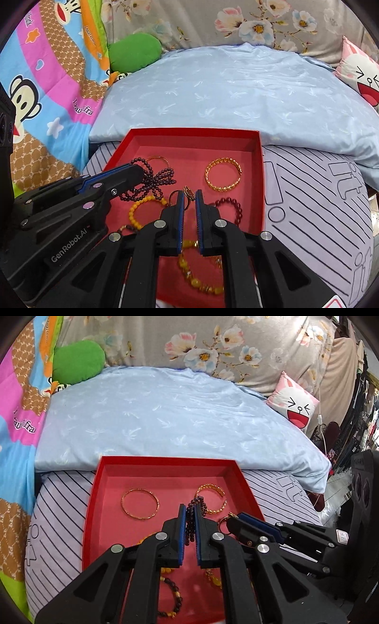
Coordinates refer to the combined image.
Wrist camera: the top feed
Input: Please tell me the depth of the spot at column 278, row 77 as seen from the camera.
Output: It's 14.5 inches away.
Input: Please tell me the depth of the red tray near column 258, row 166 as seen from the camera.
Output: It's 7.3 inches away.
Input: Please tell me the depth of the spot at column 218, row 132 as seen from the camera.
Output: It's 9.0 inches away.
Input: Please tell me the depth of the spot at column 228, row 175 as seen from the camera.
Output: It's 8.7 inches away.
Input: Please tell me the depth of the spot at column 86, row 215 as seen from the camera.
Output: It's 2.2 inches away.
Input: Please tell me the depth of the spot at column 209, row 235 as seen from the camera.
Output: It's 2.9 inches away.
